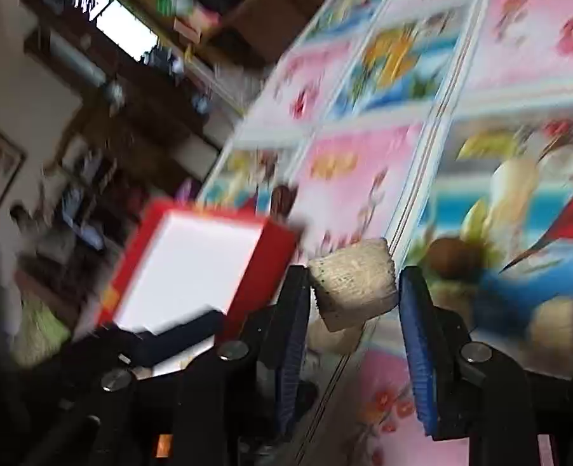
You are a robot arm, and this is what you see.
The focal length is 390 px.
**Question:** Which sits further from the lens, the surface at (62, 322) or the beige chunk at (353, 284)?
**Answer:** the surface at (62, 322)

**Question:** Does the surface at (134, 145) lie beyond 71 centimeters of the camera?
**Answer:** yes

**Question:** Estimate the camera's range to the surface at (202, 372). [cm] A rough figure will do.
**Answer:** approximately 8 centimeters

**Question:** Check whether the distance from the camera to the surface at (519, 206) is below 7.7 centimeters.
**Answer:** no

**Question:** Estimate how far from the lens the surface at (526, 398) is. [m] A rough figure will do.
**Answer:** approximately 0.06 meters

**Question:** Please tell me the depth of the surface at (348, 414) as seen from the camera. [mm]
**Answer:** approximately 184 millimeters

